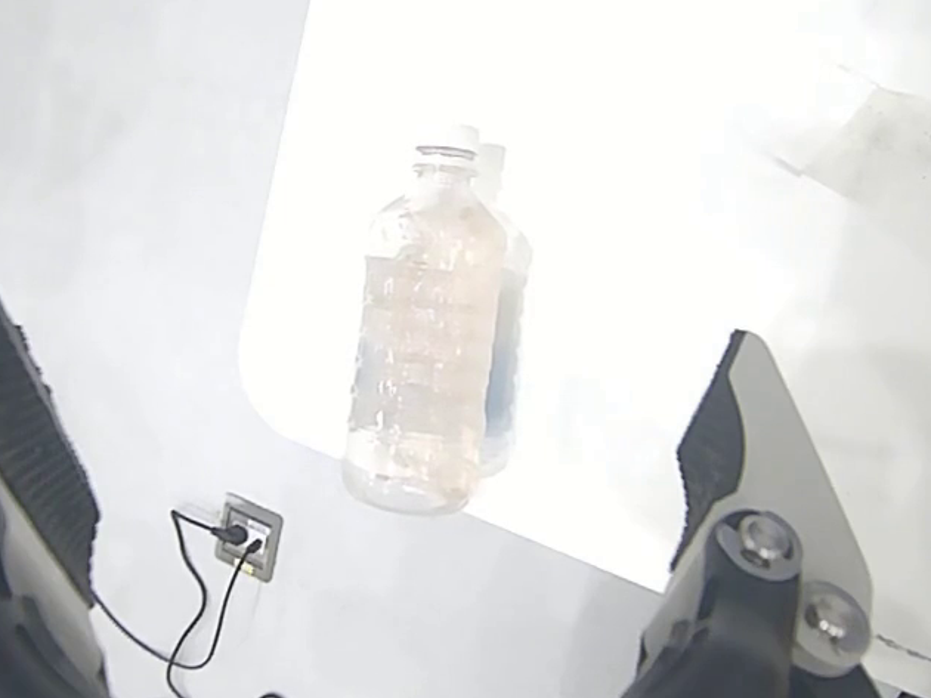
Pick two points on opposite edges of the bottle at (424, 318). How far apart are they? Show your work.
Actual size ~ 6.4 cm
Edge pixels: (363, 312), (493, 326)
Size in the image = sqrt((493 - 363)**2 + (326 - 312)**2) = 131 px
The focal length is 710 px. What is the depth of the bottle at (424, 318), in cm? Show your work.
Depth = focal length * actual size / size in the image = 710 * 6.4 / 131 = 34.7 cm
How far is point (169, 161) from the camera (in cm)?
121.2
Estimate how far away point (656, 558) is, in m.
0.327
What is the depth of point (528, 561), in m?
0.987
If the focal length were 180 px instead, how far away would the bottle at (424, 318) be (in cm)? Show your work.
Depth = focal length * actual size / size in the image = 180 * 6.4 / 131 = 8.8 cm
